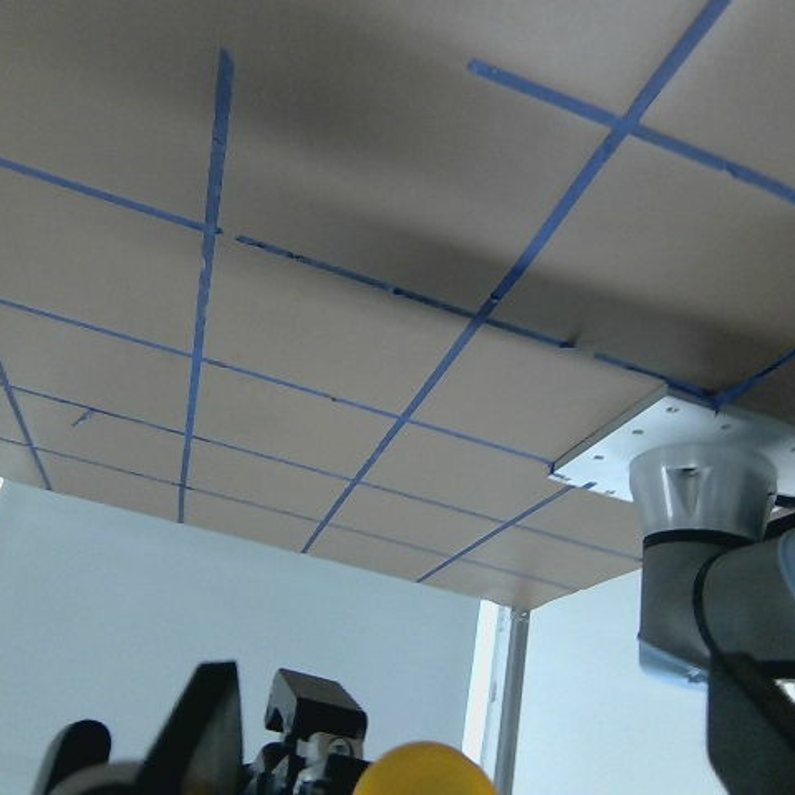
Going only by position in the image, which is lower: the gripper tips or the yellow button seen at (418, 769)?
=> the yellow button seen at (418, 769)
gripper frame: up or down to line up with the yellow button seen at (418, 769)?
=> down
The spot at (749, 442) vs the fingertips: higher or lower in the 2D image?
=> higher
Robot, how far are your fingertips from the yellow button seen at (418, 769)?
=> 4.4 centimeters
